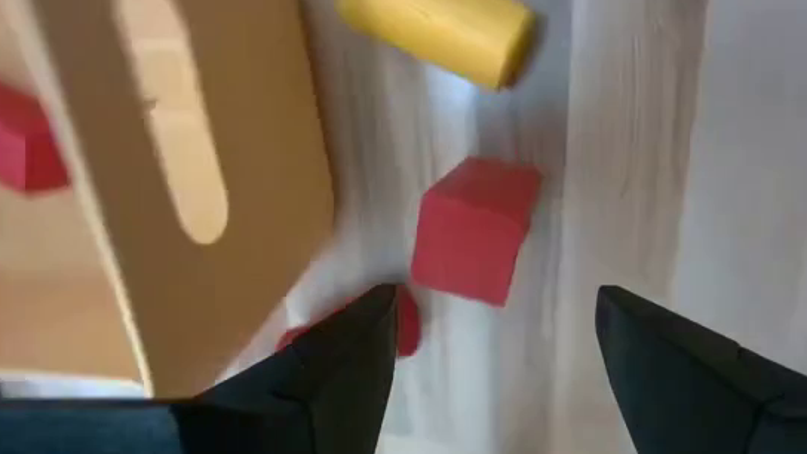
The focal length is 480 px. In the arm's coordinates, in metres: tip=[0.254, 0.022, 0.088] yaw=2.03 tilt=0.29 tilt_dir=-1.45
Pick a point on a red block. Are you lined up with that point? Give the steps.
Red block: at (476, 227)
Going straight down, the gripper lands at: (523, 260)
Error right in the picture: about -0.013 m
Error up in the picture: about 0.010 m
Picture right, in the arm's axes = (cos(yaw), sin(yaw)) = (cos(2.03), sin(2.03)) = (-0.443, 0.896)
Picture up, in the arm's axes = (-sin(yaw), cos(yaw)) = (-0.896, -0.443)
Move = error right * picture right + error up * picture up = -0.013 * (-0.443, 0.896) + 0.010 * (-0.896, -0.443) = (-0.003, -0.016) m
Goal = tip + move = (0.254, 0.022) + (-0.003, -0.016) = (0.251, 0.006) m
Distance to move = sqrt((-0.003)^2 + (-0.016)^2) = 0.016 m
Lined up (within 0.02 m)? 0.016 < 0.02, so yes
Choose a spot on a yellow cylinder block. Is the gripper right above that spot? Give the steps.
Yellow cylinder block: at (433, 20)
Going straight down, the gripper lands at: (523, 260)
Error right in the picture: about -0.033 m
Error up in the picture: about 0.071 m
Picture right, in the arm's axes = (cos(yaw), sin(yaw)) = (cos(2.03), sin(2.03)) = (-0.443, 0.896)
Picture up, in the arm's axes = (-sin(yaw), cos(yaw)) = (-0.896, -0.443)
Move = error right * picture right + error up * picture up = -0.033 * (-0.443, 0.896) + 0.071 * (-0.896, -0.443) = (-0.049, -0.061) m
Goal = tip + move = (0.254, 0.022) + (-0.049, -0.061) = (0.205, -0.039) m
Distance to move = sqrt((-0.049)^2 + (-0.061)^2) = 0.078 m
Lined up (within 0.02 m)? 0.078 >= 0.02, so no
